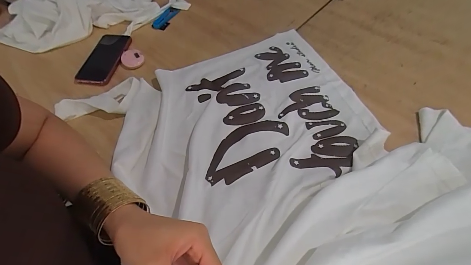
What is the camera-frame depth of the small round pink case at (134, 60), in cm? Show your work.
Edges: (120, 59), (144, 59)
Actual size across the line of sight ≈ 5.7 cm
Size in the image = 144 - 120 = 24 px
Focal length ≈ 250 px
Depth = focal length · actual size / size in the image = 250 · 5.7 / 24 = 59.4 cm
